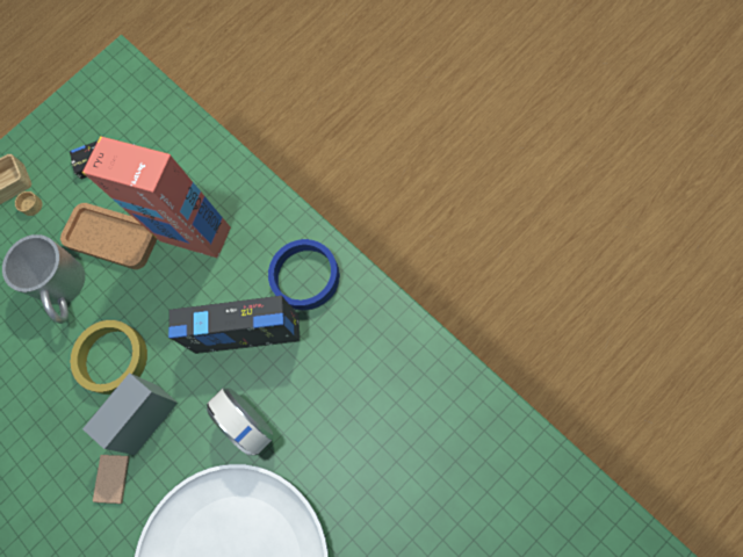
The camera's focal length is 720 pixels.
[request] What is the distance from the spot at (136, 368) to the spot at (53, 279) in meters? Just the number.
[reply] 0.158
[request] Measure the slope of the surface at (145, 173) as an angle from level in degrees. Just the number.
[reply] 0
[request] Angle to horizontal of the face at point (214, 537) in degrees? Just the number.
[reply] 0
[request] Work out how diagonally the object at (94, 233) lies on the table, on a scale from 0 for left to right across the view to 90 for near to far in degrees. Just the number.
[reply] 19
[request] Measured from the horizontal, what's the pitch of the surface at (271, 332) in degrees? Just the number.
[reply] 90
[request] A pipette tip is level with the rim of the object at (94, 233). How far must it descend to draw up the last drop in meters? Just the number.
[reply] 0.009
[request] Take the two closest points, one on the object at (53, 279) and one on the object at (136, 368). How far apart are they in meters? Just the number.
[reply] 0.027
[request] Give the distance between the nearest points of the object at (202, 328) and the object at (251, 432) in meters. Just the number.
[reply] 0.059
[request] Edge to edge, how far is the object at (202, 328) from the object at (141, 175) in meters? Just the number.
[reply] 0.094
